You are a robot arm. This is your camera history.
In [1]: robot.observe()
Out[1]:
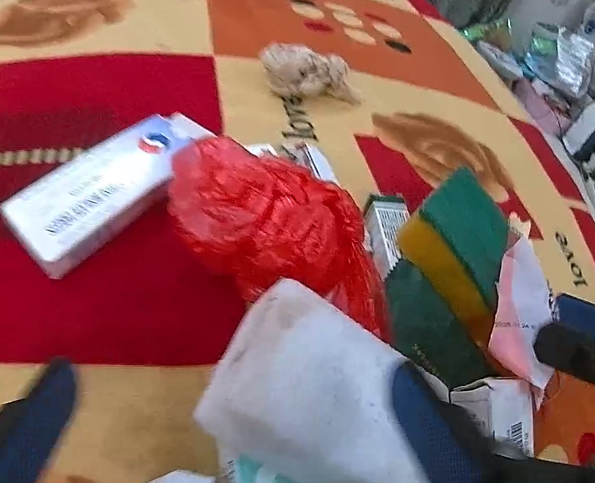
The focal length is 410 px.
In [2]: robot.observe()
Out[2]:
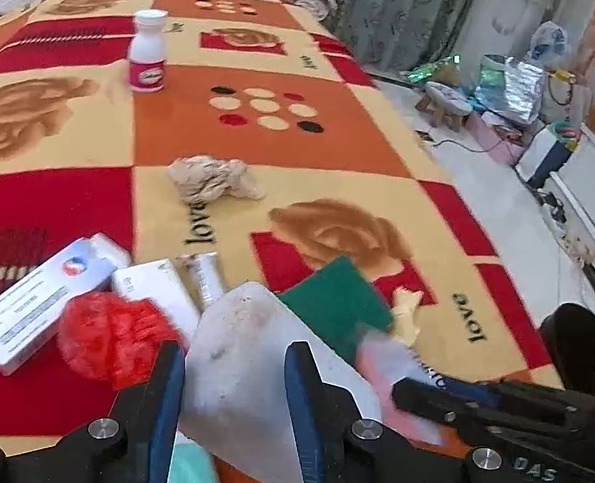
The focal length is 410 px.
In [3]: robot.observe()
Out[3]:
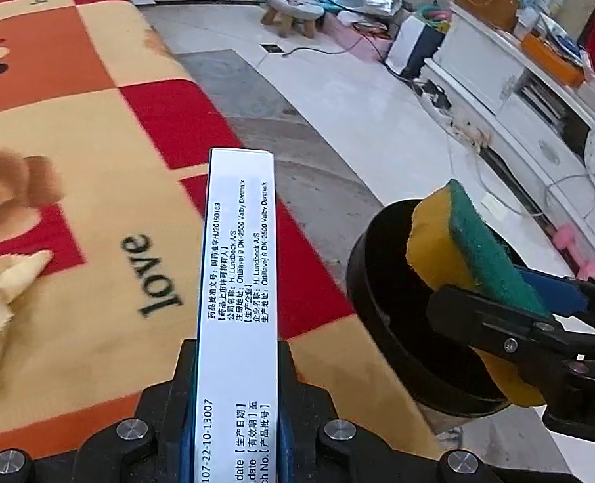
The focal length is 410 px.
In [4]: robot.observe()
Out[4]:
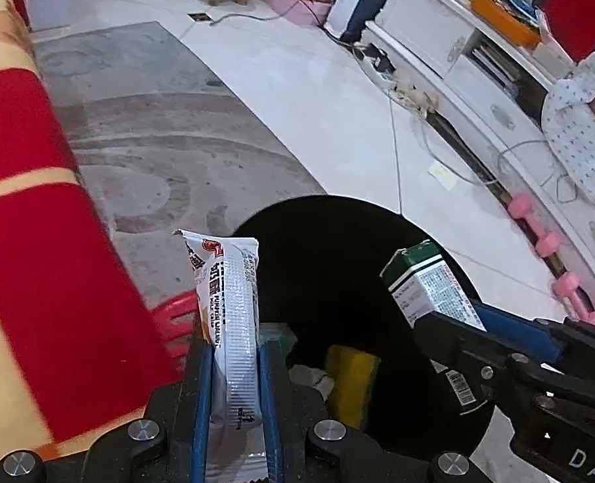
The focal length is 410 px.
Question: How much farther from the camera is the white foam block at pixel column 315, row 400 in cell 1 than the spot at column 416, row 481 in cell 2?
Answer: 2.0 inches

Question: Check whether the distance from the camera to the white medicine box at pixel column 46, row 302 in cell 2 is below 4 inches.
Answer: No

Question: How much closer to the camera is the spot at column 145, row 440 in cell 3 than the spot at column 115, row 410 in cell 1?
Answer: 3.0 inches

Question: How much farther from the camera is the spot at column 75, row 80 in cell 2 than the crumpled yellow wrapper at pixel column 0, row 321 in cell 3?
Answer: 11.7 inches

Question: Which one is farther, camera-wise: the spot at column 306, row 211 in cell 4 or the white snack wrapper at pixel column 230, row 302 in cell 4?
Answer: The spot at column 306, row 211 in cell 4

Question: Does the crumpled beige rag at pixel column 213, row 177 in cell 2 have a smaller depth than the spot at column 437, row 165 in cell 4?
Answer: Yes

